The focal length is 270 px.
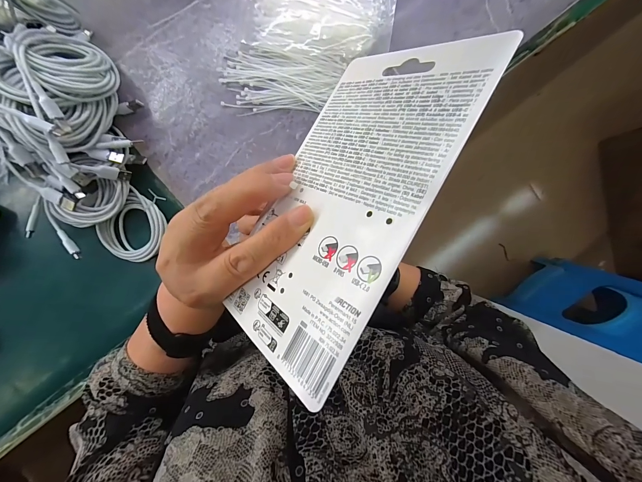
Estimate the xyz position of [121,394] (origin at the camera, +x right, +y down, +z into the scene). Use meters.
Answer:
(-0.182, 0.140, 0.247)

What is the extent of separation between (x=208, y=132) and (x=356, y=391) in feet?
1.13

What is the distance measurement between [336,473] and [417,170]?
180 millimetres

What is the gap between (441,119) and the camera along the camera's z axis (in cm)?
12.1

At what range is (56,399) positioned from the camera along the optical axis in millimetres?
370

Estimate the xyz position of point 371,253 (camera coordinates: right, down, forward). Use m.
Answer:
(0.022, 0.005, 0.118)

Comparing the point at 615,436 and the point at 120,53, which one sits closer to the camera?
the point at 615,436

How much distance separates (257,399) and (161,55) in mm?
411

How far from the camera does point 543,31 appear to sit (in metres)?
0.38

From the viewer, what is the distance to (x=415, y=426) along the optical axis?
0.593 feet

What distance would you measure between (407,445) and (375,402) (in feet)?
0.10

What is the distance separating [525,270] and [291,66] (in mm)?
1361

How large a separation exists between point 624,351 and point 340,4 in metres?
1.22

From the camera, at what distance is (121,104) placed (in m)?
0.33

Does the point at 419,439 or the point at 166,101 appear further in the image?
the point at 166,101

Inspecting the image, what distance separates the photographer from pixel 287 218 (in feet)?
0.47

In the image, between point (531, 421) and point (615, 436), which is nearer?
point (615, 436)

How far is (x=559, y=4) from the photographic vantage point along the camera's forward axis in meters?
0.38

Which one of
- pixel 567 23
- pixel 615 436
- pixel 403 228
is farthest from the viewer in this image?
pixel 567 23

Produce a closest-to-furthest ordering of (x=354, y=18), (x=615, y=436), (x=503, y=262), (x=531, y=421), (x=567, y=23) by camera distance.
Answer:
(x=615, y=436), (x=531, y=421), (x=354, y=18), (x=567, y=23), (x=503, y=262)

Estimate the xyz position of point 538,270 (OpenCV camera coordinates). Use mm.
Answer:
(923, 127, 1152)

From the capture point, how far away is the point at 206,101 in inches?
13.80

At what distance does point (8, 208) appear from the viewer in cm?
33.7
